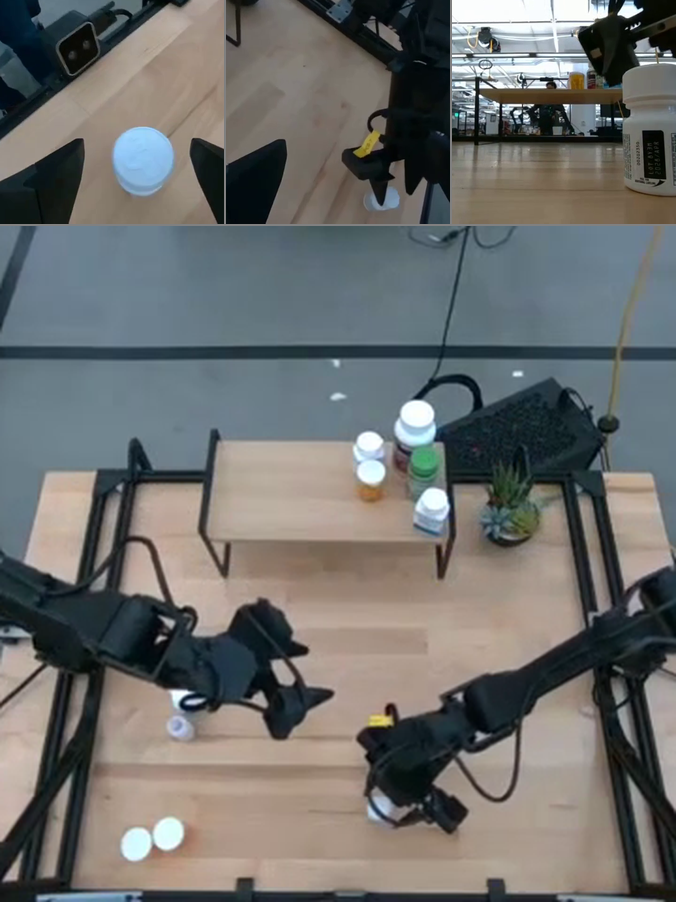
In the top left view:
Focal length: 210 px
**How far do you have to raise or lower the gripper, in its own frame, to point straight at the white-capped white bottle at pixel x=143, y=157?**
Jog 5 mm down.

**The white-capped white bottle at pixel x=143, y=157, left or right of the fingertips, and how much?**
Close to 3 mm to the right.

